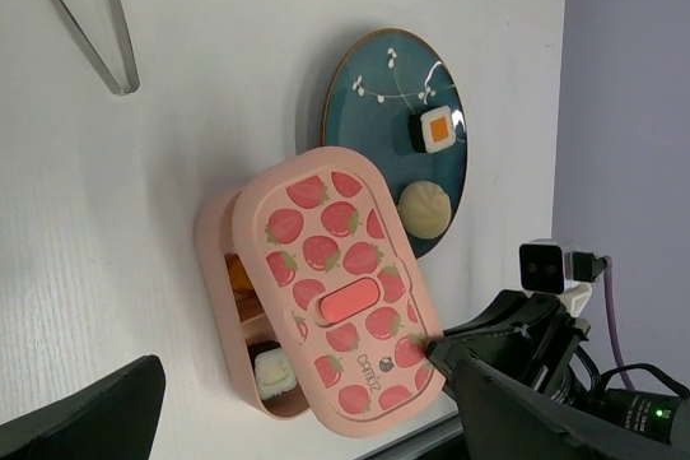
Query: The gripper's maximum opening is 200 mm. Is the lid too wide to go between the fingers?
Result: Nope.
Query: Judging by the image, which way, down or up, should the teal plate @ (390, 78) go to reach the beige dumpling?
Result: down
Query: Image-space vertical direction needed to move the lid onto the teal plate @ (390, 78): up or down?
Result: up
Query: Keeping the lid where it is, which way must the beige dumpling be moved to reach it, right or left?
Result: left
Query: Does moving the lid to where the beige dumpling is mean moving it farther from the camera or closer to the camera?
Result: farther
